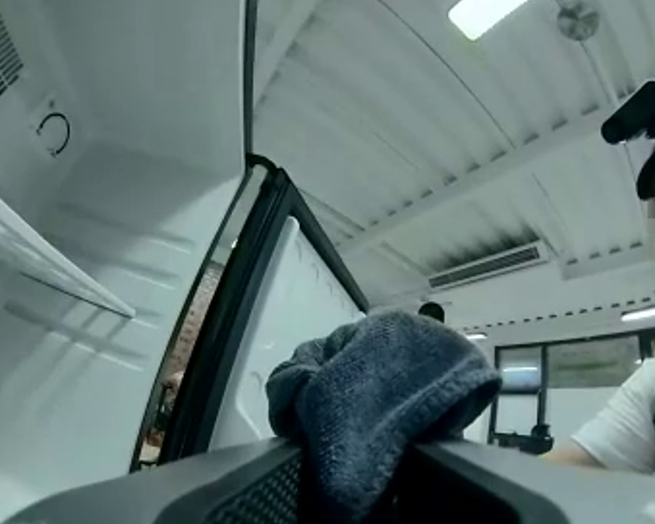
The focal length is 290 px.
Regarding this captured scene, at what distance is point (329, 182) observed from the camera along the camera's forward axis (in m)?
2.85

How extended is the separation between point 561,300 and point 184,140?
4.33 metres

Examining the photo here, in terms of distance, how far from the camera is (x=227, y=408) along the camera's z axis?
260 mm

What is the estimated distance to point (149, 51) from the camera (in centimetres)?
20.9

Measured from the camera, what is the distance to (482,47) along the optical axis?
4.672 ft

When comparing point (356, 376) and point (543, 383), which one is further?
point (543, 383)

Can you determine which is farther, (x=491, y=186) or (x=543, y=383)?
(x=543, y=383)

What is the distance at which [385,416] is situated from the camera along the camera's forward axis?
3.45 inches

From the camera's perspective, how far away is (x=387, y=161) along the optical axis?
2.44 meters

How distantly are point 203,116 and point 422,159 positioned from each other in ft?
7.70

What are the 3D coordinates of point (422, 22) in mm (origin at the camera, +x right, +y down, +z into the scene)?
(526, -1420, 1419)

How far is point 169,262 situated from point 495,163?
243.5cm

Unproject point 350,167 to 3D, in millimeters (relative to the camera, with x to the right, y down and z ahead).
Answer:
(206, -868, 2619)

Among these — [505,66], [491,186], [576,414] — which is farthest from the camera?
[576,414]

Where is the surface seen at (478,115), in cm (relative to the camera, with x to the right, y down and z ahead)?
(104.3, -106.0, 181.9)

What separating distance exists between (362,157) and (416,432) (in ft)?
8.53

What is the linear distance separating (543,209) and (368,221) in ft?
5.88

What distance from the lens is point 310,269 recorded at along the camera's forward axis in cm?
42.6

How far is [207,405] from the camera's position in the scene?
0.24m

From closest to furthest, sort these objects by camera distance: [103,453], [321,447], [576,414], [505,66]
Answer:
[321,447], [103,453], [505,66], [576,414]

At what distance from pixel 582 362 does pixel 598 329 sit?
0.61 m

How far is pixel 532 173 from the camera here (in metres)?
2.00

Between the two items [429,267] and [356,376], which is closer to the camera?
[356,376]
